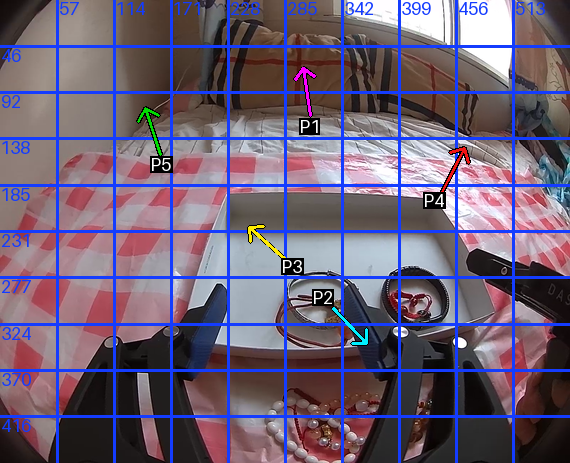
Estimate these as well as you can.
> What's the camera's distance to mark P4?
51.0 centimetres.
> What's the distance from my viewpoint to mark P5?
67.1 centimetres.
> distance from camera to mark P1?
60.7 centimetres.
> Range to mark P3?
27.0 centimetres.
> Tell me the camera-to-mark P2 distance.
7.6 centimetres.
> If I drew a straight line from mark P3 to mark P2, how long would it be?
21.4 centimetres.
